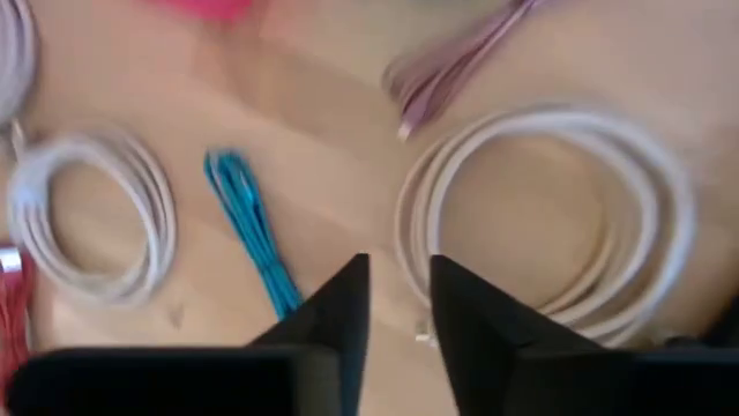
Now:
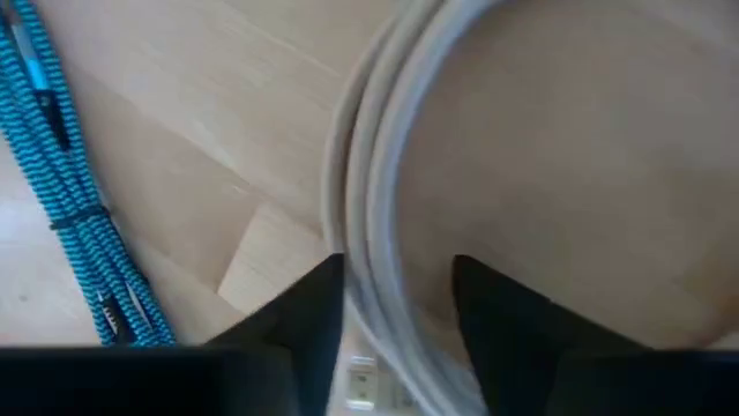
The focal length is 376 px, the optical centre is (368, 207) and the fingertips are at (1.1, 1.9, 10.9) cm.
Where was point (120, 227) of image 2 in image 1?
[288, 270]
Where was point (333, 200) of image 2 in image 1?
[401, 232]
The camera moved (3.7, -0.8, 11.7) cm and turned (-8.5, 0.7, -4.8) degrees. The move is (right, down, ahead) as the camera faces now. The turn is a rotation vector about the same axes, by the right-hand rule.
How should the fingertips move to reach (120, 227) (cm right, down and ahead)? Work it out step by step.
Same point in image 1: (288, 270)
Lens distortion: small
Corrected for the turn = (288, 270) rotated by (8.5, -0.7, 4.8) degrees = (282, 207)
Parallax in x = 282 - 120 = 162 px
Pixels from centre = 282 - 368 = -86 px
Depth = (focal length · move right - pixels from centre · move ahead) / parallax = (376 · 3.7 - (-86) · 11.7) / 162 = (1391.2 - (-1006.2)) / 162 = 2397.4 / 162 = 14.8 cm
Right of the camera = (x - centre x) · depth / focal length = (120 - 368) · 14.8 / 376 = -9.8 cm
Down from the camera = (y - centre y) · depth / focal length = (227 - 207) · 14.8 / 376 = 0.8 cm
From the fingertips = (right, down, depth) - fingertips = (-9.8, 0.8, 14.8) - (1.1, 1.9, 10.9) = (-10.9, -1.1, 3.9) cm
Is that point where the fingertips would close? no
